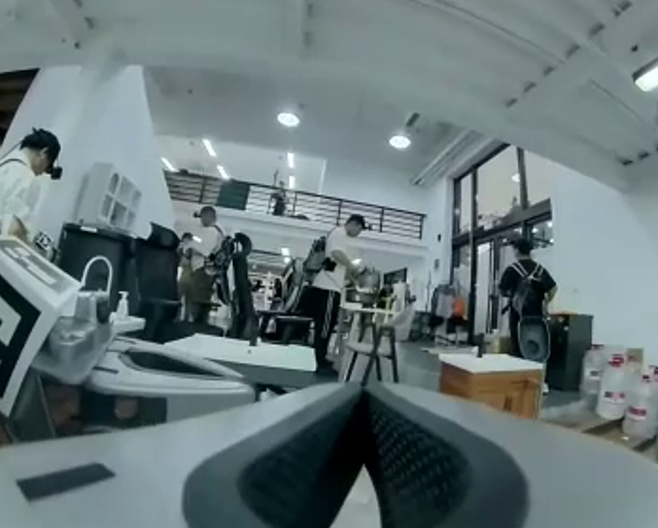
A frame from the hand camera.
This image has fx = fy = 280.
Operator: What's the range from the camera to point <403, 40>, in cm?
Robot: 159.2 cm
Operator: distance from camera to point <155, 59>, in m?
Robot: 1.773 m
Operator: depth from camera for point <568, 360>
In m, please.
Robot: 2.320 m
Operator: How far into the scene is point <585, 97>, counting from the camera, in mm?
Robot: 1531 mm
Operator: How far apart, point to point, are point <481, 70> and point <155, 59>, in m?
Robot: 2.511 m
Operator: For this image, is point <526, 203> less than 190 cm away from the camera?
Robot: No
